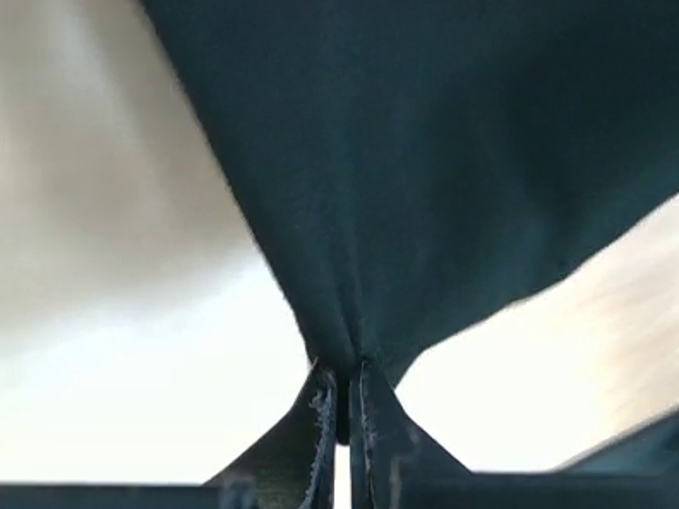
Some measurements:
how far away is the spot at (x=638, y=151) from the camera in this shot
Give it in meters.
0.197 meters
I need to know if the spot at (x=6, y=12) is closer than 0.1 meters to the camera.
no
